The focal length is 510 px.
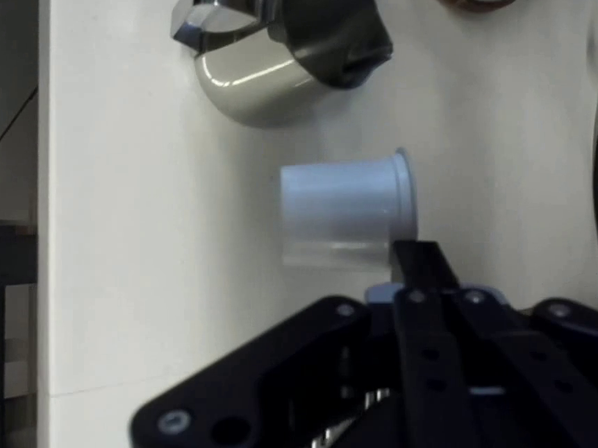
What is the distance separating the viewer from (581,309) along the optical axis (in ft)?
0.38

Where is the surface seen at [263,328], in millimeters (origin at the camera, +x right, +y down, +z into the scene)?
(-23, 69, 340)

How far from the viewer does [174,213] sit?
304mm

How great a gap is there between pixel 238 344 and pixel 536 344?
0.25 metres

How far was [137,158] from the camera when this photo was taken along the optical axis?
291 millimetres

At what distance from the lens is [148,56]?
29.2 centimetres

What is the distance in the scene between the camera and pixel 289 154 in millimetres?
347

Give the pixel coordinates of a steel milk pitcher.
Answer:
[268,83]

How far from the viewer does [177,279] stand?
307 millimetres

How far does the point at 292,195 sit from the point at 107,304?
0.16 meters

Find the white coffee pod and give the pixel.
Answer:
[346, 200]

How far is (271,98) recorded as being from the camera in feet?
0.91

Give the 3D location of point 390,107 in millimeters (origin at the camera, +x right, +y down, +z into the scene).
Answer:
(72, -92, 397)

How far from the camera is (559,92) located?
1.754ft

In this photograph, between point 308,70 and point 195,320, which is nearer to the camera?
point 308,70

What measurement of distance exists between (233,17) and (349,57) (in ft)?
0.19

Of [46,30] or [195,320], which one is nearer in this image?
[46,30]

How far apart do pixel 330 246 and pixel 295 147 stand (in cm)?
18.3
